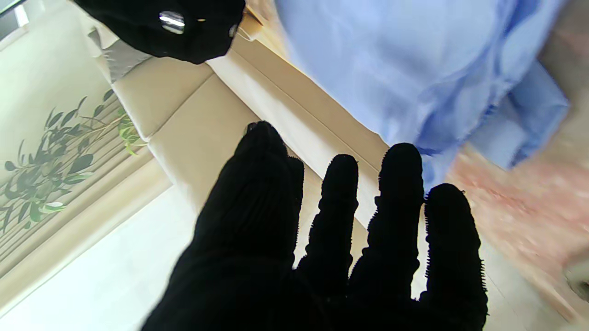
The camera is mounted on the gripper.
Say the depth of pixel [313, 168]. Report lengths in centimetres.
46.6
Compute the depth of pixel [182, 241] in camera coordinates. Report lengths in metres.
0.462
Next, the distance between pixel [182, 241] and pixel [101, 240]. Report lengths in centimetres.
17.6
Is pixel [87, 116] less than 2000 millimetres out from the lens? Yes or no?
Yes
